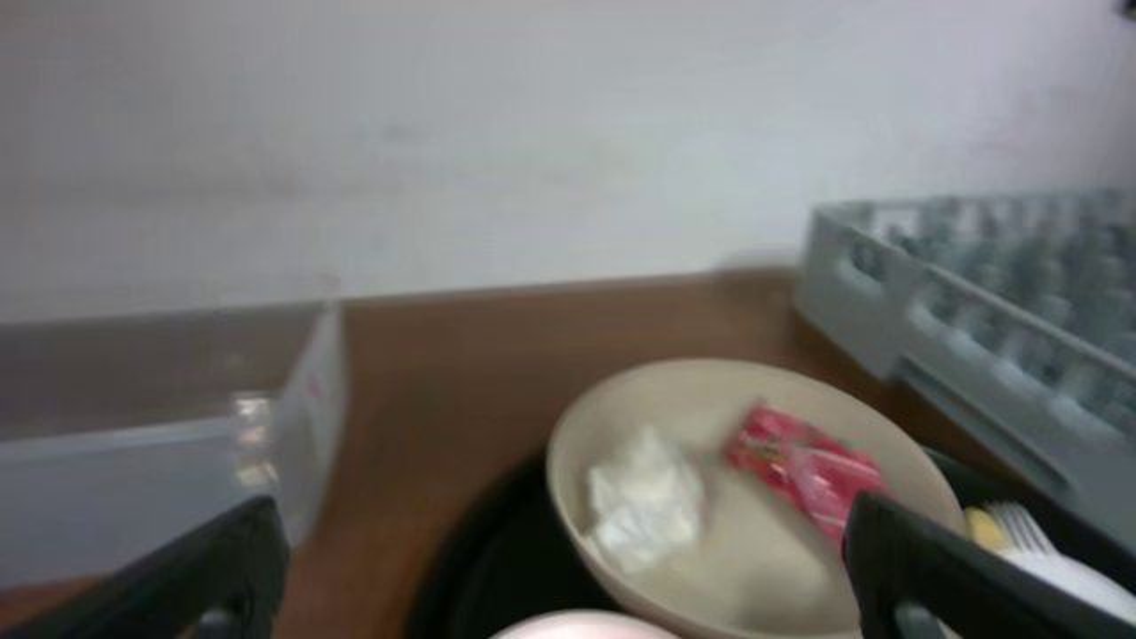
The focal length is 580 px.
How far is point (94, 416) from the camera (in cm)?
43.6
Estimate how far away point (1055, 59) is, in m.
0.623
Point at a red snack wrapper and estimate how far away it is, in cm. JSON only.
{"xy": [778, 449], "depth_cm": 34.8}
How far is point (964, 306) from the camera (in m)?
0.393
